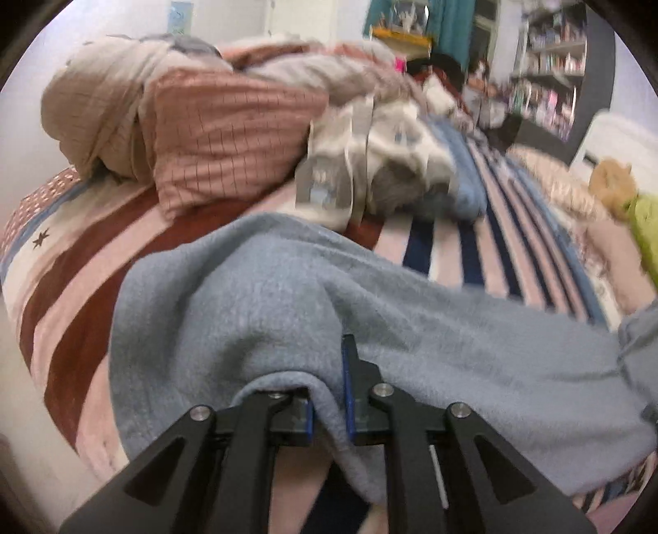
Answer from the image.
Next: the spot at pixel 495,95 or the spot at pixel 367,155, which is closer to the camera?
The spot at pixel 367,155.
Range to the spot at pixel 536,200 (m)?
0.551 m.
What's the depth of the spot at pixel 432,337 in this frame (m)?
0.169 m.
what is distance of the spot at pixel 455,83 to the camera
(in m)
1.330 m.
